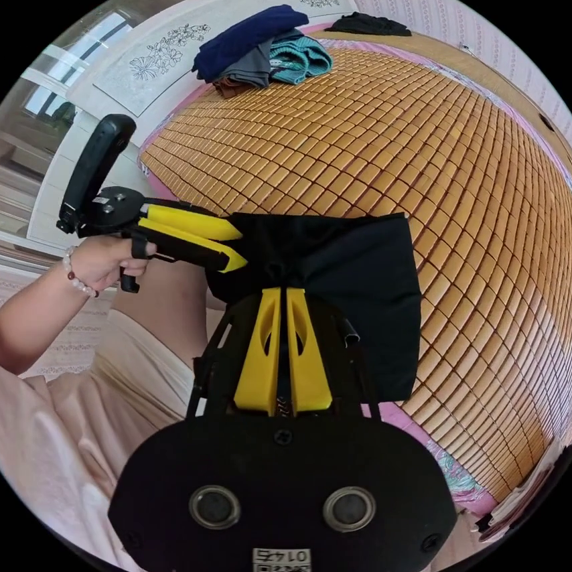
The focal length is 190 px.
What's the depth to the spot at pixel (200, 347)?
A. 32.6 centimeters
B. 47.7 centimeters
A
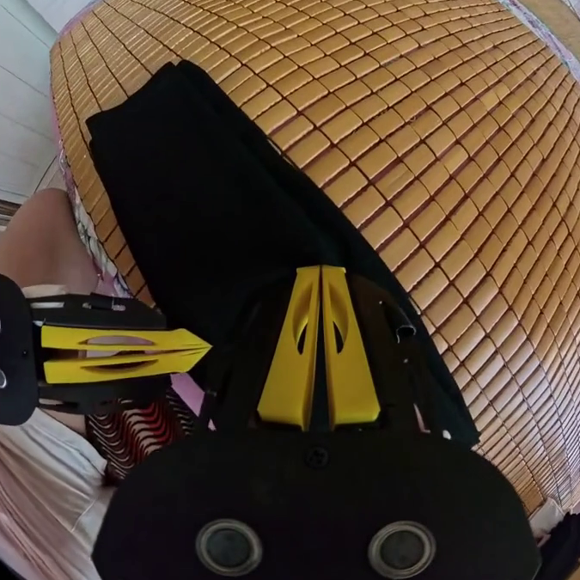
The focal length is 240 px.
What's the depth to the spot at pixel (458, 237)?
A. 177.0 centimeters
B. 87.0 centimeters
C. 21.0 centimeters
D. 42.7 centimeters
C
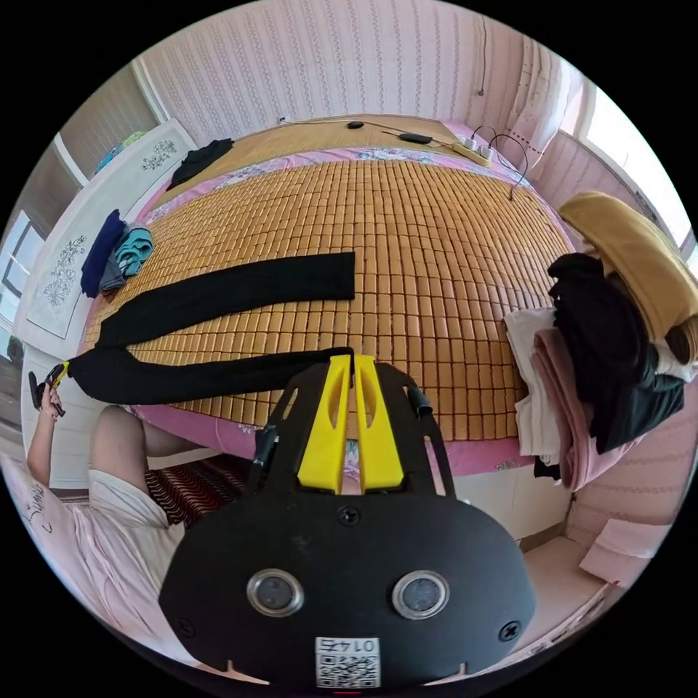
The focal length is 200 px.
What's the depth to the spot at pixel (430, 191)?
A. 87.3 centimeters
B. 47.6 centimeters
B
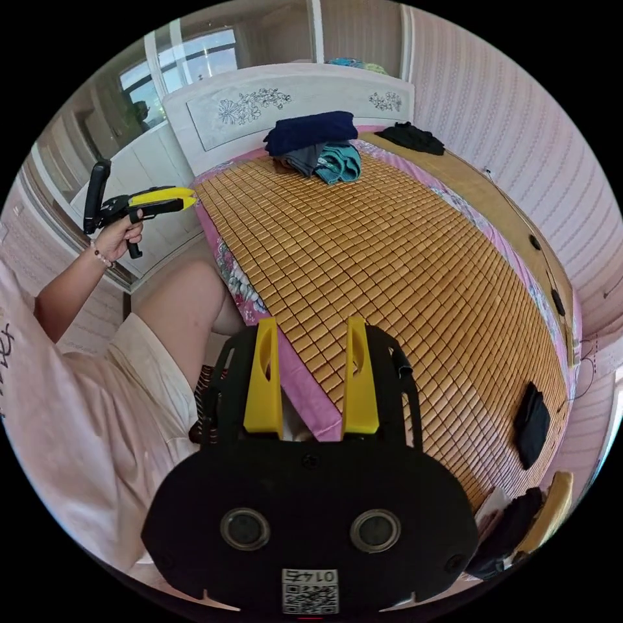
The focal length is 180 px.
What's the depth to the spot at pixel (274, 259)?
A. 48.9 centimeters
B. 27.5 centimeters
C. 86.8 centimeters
A
